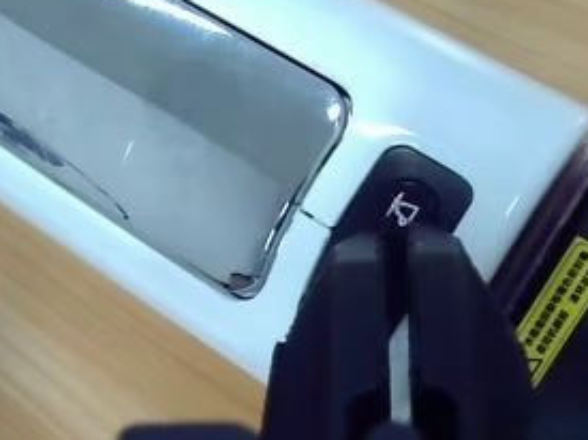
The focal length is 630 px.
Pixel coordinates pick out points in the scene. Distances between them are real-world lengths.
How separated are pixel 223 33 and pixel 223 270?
0.050m

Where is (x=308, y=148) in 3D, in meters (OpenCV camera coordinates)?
(0.003, -0.014, 0.129)

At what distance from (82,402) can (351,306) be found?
1.221 ft

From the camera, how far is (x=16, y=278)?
44.6 cm

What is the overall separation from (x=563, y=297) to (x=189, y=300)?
0.093 m

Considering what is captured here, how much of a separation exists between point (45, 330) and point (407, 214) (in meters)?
0.369

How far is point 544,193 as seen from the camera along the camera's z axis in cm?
12.2

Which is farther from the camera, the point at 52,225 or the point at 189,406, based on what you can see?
the point at 189,406

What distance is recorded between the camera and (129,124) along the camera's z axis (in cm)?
14.4

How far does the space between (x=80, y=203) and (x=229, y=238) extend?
42mm

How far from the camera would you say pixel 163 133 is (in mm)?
140

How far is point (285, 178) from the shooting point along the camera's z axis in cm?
13.0

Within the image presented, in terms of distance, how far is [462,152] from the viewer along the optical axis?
0.403 feet

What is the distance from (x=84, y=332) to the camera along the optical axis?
0.424m

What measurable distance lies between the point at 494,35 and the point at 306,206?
24.7 centimetres

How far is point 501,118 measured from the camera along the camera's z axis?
0.127 meters

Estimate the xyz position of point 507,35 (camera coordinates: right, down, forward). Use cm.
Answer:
(11.2, -9.7, 32.9)

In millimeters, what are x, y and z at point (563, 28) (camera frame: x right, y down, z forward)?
(137, -99, 318)

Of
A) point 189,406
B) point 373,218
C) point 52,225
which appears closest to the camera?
point 373,218

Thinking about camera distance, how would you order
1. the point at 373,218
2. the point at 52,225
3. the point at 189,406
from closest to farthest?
the point at 373,218, the point at 52,225, the point at 189,406

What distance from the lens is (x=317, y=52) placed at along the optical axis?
137 millimetres
